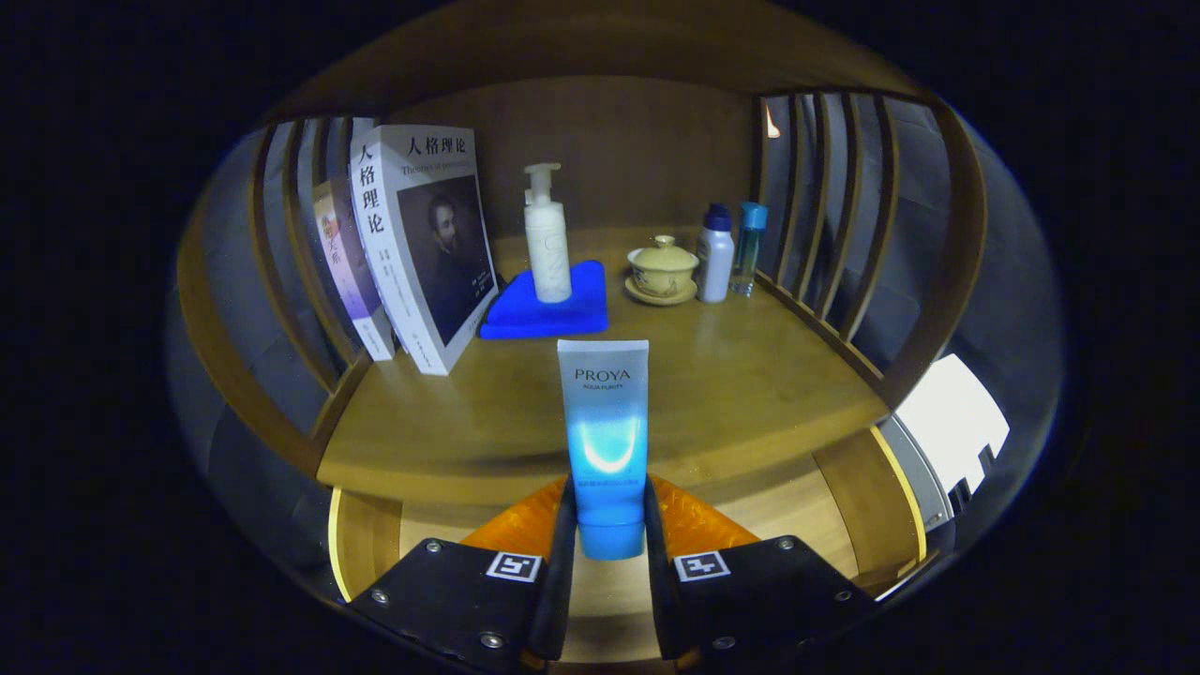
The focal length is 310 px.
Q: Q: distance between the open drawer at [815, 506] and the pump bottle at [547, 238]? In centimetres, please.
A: 44.6 centimetres
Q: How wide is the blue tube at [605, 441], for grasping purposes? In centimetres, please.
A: 3.2 centimetres
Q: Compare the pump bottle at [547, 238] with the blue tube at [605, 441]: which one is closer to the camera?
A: the blue tube
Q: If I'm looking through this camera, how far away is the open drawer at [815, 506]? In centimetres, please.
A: 23.9 centimetres
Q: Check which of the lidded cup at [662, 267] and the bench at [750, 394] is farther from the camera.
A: the lidded cup
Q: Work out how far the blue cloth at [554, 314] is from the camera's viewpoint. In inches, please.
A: 12.5 inches
